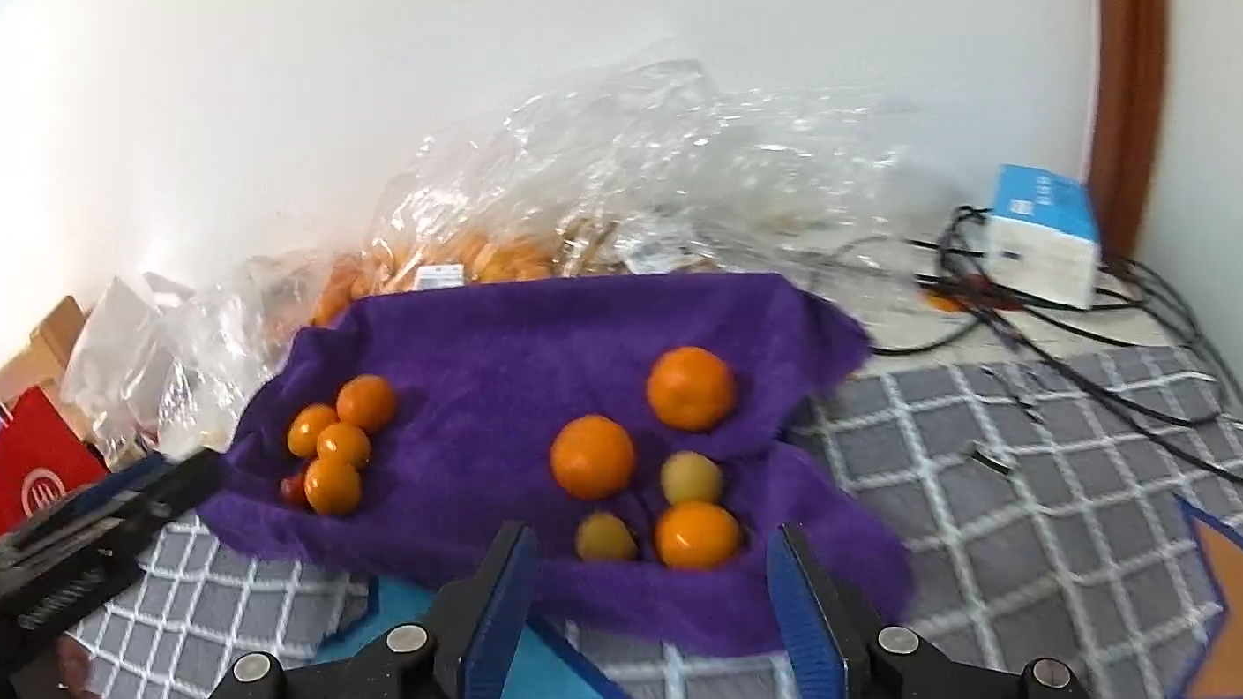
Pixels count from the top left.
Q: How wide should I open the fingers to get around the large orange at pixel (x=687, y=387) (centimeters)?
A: 4.4 cm.
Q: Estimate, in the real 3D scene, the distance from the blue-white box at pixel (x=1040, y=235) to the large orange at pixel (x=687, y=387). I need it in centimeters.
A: 28.0 cm.
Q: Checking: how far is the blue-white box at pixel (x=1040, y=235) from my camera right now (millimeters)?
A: 299 mm.
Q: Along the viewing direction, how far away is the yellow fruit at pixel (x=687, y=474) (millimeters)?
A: 237 mm.
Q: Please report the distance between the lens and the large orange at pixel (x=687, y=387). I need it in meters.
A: 0.263 m.
